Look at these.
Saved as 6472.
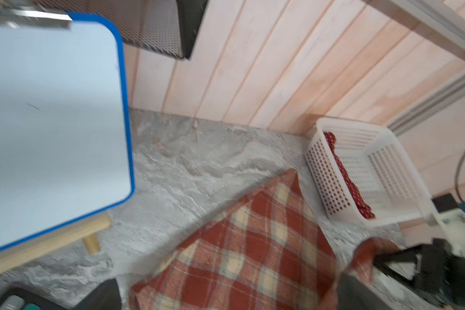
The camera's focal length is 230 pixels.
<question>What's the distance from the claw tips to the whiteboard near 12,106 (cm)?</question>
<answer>approx. 21 cm</answer>
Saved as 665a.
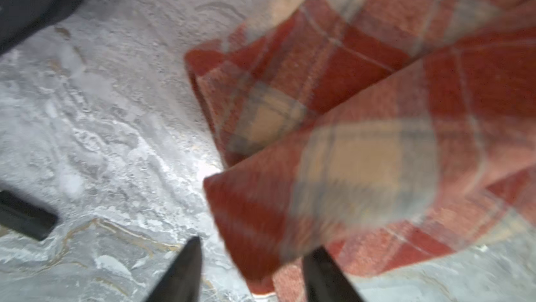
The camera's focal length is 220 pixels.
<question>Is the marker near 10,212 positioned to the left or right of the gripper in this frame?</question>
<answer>left</answer>
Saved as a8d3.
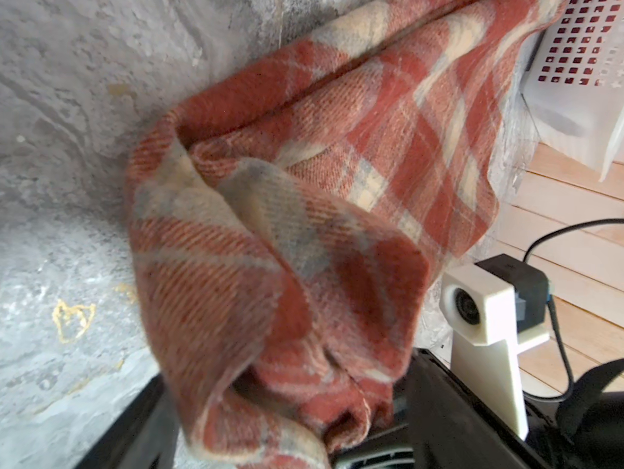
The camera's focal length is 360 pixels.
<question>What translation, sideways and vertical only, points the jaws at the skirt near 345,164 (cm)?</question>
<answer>3 cm to the right, then 1 cm up</answer>
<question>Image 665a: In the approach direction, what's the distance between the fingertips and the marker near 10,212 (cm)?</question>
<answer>approx. 3 cm</answer>
